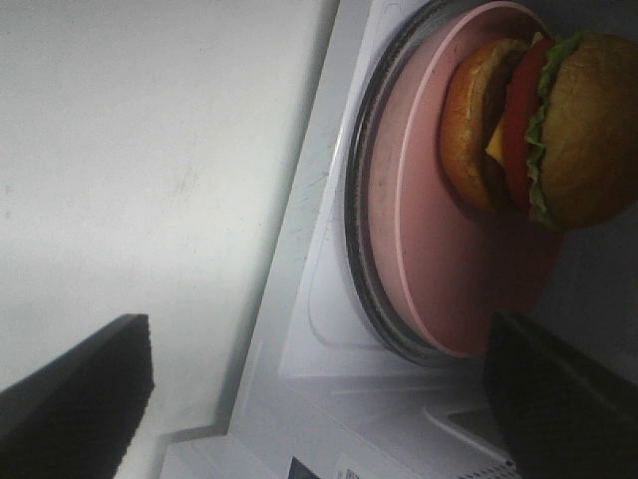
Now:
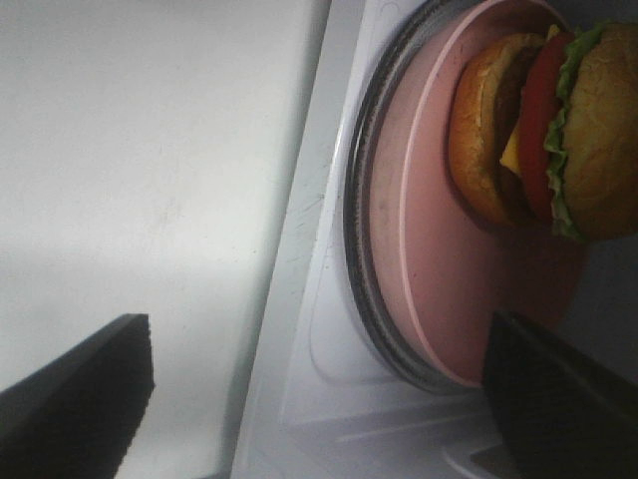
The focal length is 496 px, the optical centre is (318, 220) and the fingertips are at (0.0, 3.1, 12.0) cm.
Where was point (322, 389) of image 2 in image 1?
[318, 349]
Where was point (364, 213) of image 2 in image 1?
[363, 191]
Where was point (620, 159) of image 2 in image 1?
[590, 153]
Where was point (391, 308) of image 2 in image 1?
[384, 280]
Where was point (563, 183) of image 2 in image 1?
[541, 172]
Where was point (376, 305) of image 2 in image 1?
[370, 277]
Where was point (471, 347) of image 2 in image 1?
[457, 322]
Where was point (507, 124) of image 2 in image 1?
[494, 118]
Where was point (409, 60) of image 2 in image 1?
[408, 55]
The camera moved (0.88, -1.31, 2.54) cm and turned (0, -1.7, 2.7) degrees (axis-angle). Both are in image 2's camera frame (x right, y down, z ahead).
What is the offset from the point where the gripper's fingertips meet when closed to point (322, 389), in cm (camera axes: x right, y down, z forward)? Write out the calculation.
In image 1: (318, 349)
Lens distortion: small
Without the rotation = (318, 349) rotated by (0, 1.7, -2.7) degrees = (339, 349)
Disparity in y = 349 - 389 = -40 px
Pixels from centre = 349 - 220 = 129 px
Depth = (focal length · move down - pixels from centre · move ahead) / disparity = (496 · (-1.31) - 129 · 2.54) / (-40) = (-649.76 - 327.66) / (-40) = -977.42 / (-40) = 24.4 cm
Right of the camera = (x - centre x) · depth / focal length = (322 - 318) · 24.4 / 496 = 0.2 cm
Down from the camera = (y - centre y) · depth / focal length = (389 - 220) · 24.4 / 496 = 8.3 cm
Offset = (right, down, depth) - fingertips = (0.2, 8.3, 24.4) - (0.0, 3.1, 12.0) = (0.2, 5.2, 12.4) cm
Between the fingers? no
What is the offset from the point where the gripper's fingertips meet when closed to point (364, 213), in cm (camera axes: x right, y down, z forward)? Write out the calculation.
In image 1: (363, 191)
Lens distortion: small
Without the rotation = (363, 191) rotated by (0, 1.7, -2.7) degrees = (376, 188)
Disparity in y = 188 - 213 = -25 px
Pixels from centre = 188 - 220 = -32 px
Depth = (focal length · move down - pixels from centre · move ahead) / disparity = (496 · (-1.31) - (-32) · 2.54) / (-25) = (-649.76 - (-81.28)) / (-25) = -568.48 / (-25) = 22.7 cm
Right of the camera = (x - centre x) · depth / focal length = (364 - 318) · 22.7 / 496 = 2.1 cm
Down from the camera = (y - centre y) · depth / focal length = (213 - 220) · 22.7 / 496 = -0.3 cm
Offset = (right, down, depth) - fingertips = (2.1, -0.3, 22.7) - (0.0, 3.1, 12.0) = (2.1, -3.4, 10.7) cm
Between the fingers? no
